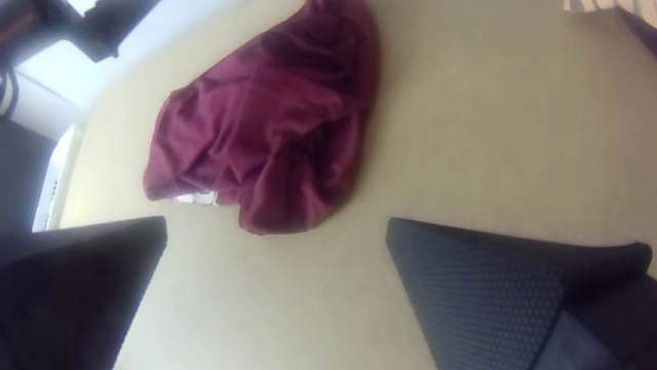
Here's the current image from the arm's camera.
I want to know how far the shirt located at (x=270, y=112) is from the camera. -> Approx. 13.1 inches
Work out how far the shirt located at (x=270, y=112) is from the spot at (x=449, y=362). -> Approx. 11.5 inches
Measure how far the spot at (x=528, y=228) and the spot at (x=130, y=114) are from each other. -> Approx. 26.6 inches
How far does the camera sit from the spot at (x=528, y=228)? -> Approx. 8.5 inches
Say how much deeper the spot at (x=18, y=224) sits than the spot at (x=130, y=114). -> Approx. 22.4 inches
